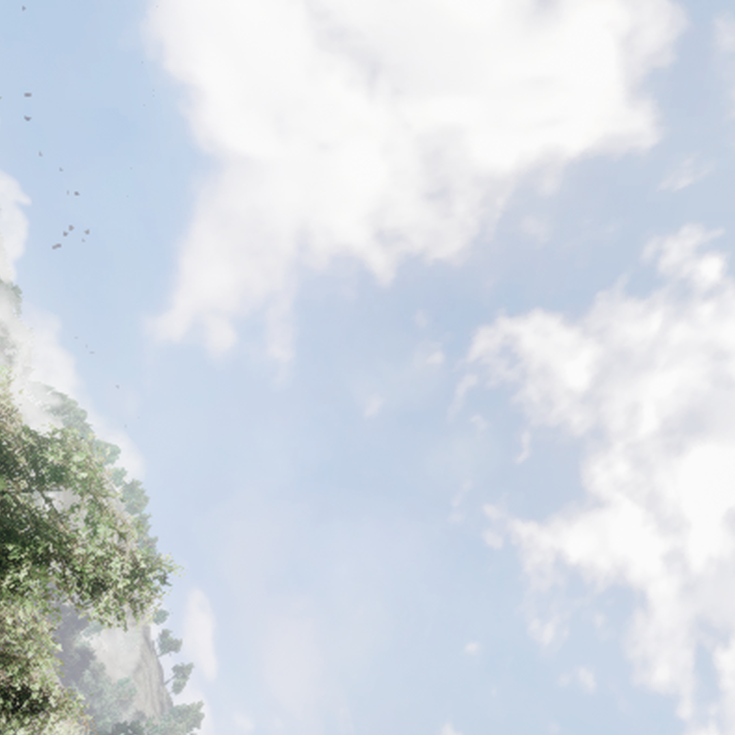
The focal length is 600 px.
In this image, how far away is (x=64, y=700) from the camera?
22.9ft

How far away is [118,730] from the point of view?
3910 centimetres

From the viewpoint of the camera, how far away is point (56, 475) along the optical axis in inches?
207

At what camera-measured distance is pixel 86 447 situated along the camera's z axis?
17.6 ft
